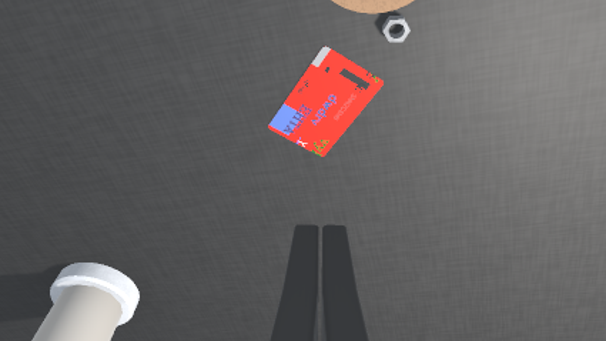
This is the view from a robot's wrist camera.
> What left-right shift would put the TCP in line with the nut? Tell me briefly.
Should be 5 cm right.
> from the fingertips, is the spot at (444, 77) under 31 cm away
yes
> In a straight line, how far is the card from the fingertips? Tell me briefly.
Approximately 21 cm.
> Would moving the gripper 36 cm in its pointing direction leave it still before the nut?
no
